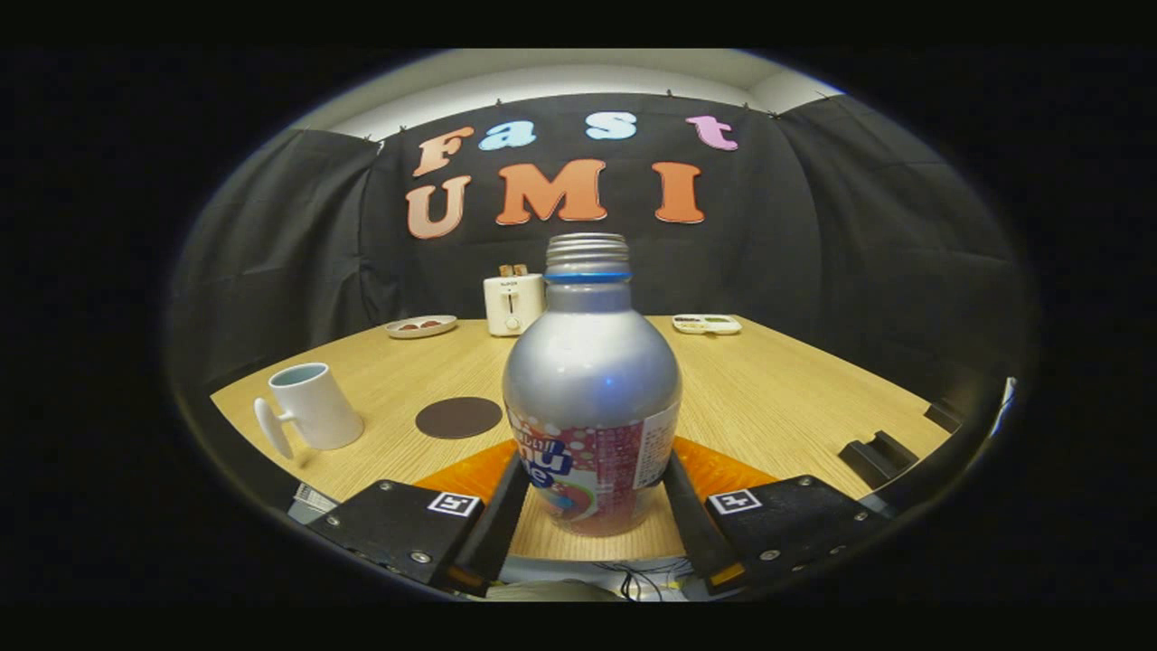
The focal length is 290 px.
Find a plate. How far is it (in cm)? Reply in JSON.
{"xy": [447, 322], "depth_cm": 75.6}
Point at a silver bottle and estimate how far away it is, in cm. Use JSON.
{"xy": [592, 382], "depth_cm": 8.8}
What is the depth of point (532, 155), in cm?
83.4
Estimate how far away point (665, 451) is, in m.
0.11
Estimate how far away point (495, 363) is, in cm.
49.6
